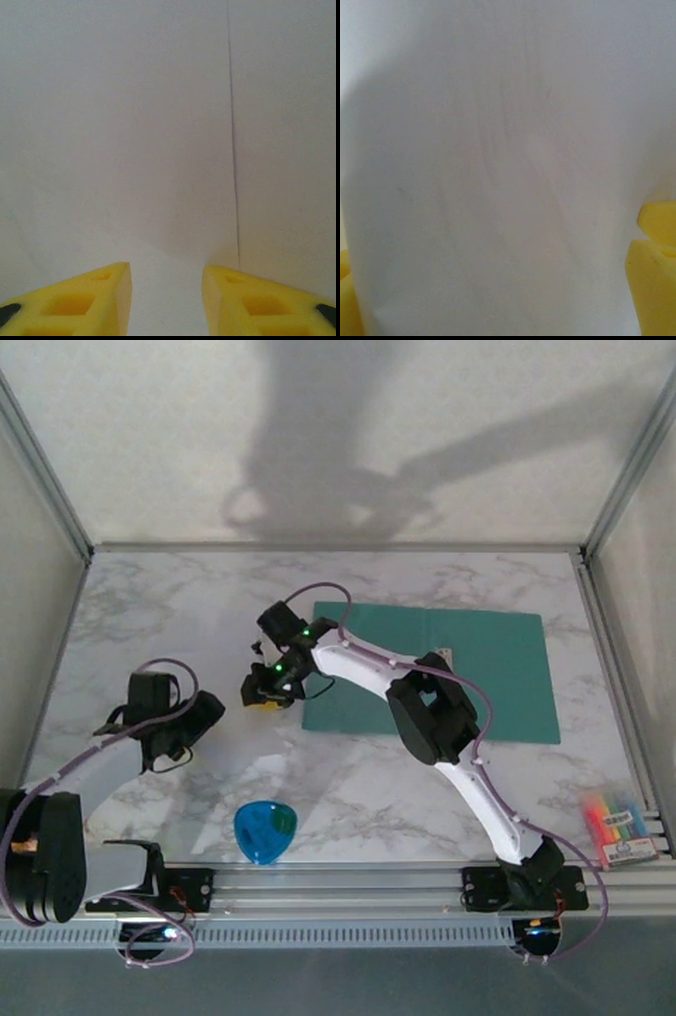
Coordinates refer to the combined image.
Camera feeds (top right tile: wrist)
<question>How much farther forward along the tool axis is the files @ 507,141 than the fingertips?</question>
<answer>Roughly 1.3 inches.</answer>
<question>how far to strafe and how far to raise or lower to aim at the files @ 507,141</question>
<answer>Left 0.3 inches, up 1.1 inches.</answer>
